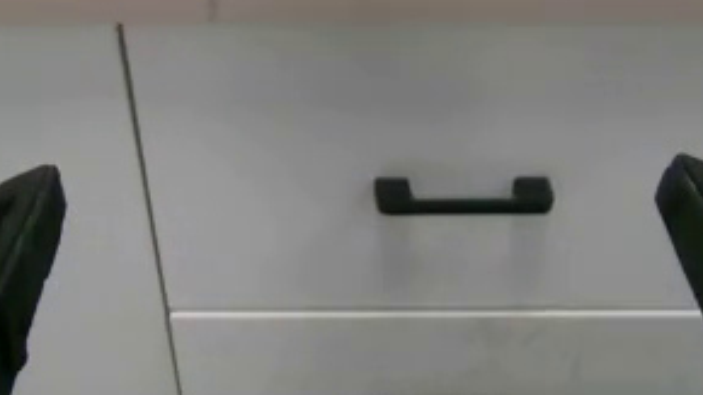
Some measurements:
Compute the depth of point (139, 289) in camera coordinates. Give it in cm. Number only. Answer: 49.8
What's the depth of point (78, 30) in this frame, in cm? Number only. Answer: 37.5
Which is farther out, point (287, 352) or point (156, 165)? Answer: point (287, 352)
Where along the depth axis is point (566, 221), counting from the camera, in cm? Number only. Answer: 47.7
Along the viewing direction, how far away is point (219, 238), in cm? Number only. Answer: 47.3
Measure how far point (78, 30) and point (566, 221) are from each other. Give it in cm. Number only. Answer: 29.2
